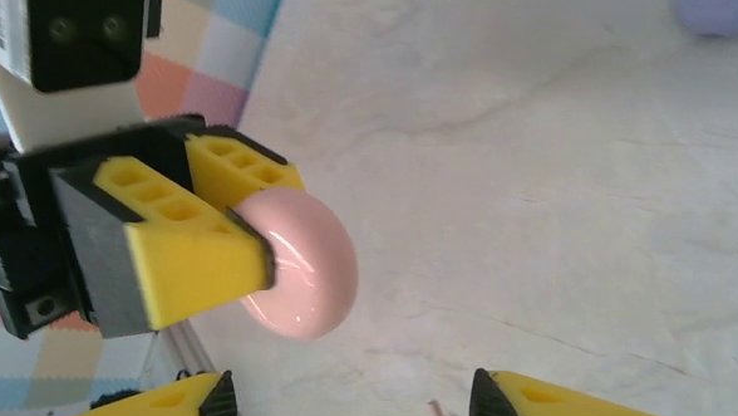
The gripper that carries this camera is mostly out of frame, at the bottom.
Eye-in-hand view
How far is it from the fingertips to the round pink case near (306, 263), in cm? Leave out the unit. 5.2
